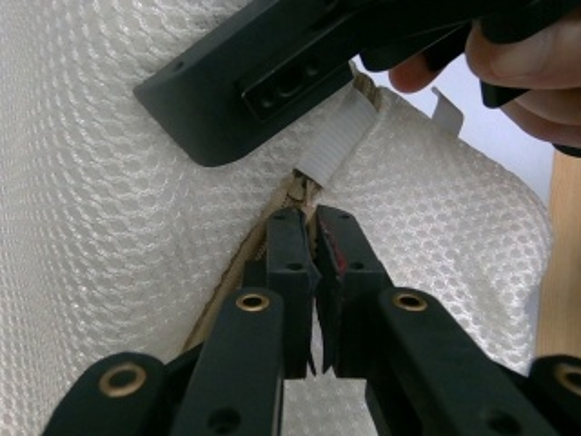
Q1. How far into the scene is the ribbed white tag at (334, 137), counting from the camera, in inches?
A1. 5

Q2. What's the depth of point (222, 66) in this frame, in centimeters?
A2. 8

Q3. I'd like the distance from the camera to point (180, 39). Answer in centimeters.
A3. 9

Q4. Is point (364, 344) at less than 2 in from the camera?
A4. No.

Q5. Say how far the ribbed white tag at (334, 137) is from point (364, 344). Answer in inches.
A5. 3

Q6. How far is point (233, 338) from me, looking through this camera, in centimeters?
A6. 6

